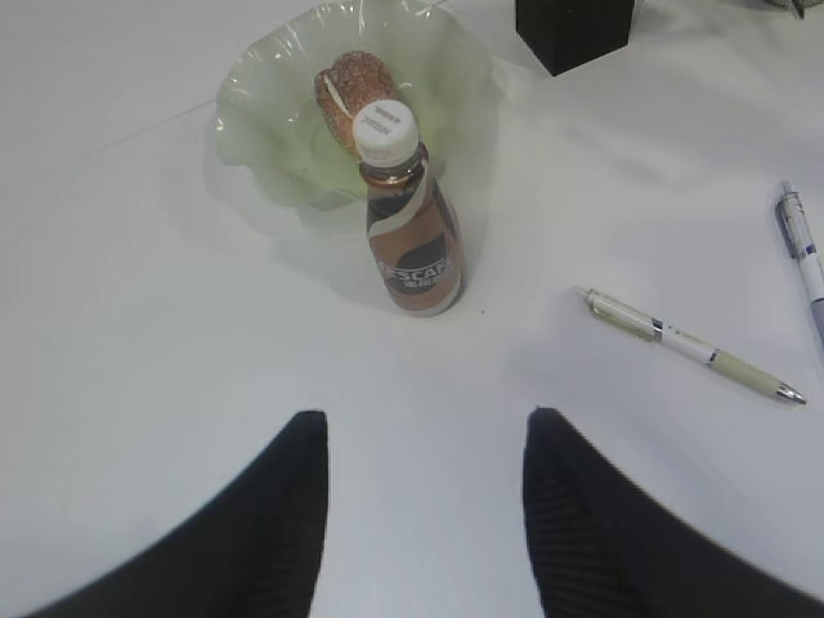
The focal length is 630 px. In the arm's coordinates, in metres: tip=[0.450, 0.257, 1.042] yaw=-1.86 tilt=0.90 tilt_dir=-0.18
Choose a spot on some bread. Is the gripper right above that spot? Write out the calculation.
Bread: pixel (355, 83)
Going straight down, the gripper lands at: (486, 591)
Gap right in the picture: about -0.077 m
Gap up in the picture: about 0.339 m
Picture right, in the arm's axes = (cos(yaw), sin(yaw)) = (cos(-1.86), sin(-1.86)) = (-0.285, -0.958)
Picture up, in the arm's axes = (-sin(yaw), cos(yaw)) = (0.958, -0.285)
Move = gap right * picture right + gap up * picture up = -0.077 * (-0.285, -0.958) + 0.339 * (0.958, -0.285) = (0.347, -0.023) m
Target = tip + move = (0.450, 0.257) + (0.347, -0.023) = (0.797, 0.234) m
Length of the move = sqrt(0.347^2 + (-0.023)^2) = 0.348 m
Lined up (within 0.02 m)? 0.348 >= 0.02, so no
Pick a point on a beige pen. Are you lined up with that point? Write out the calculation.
Beige pen: pixel (605, 308)
Going straight down, the gripper lands at: (486, 591)
Gap right in the picture: about 0.087 m
Gap up in the picture: about 0.165 m
Picture right, in the arm's axes = (cos(yaw), sin(yaw)) = (cos(-1.86), sin(-1.86)) = (-0.285, -0.958)
Picture up, in the arm's axes = (-sin(yaw), cos(yaw)) = (0.958, -0.285)
Move = gap right * picture right + gap up * picture up = 0.087 * (-0.285, -0.958) + 0.165 * (0.958, -0.285) = (0.133, -0.130) m
Target = tip + move = (0.450, 0.257) + (0.133, -0.130) = (0.583, 0.127) m
Length of the move = sqrt(0.133^2 + (-0.130)^2) = 0.186 m
Lined up (within 0.02 m)? 0.186 >= 0.02, so no
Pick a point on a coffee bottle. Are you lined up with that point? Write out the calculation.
Coffee bottle: pixel (413, 232)
Going straight down, the gripper lands at: (486, 591)
Gap right in the picture: about -0.027 m
Gap up in the picture: about 0.176 m
Picture right, in the arm's axes = (cos(yaw), sin(yaw)) = (cos(-1.86), sin(-1.86)) = (-0.285, -0.958)
Picture up, in the arm's axes = (-sin(yaw), cos(yaw)) = (0.958, -0.285)
Move = gap right * picture right + gap up * picture up = -0.027 * (-0.285, -0.958) + 0.176 * (0.958, -0.285) = (0.176, -0.024) m
Target = tip + move = (0.450, 0.257) + (0.176, -0.024) = (0.626, 0.233) m
Length of the move = sqrt(0.176^2 + (-0.024)^2) = 0.178 m
Lined up (within 0.02 m)? 0.178 >= 0.02, so no
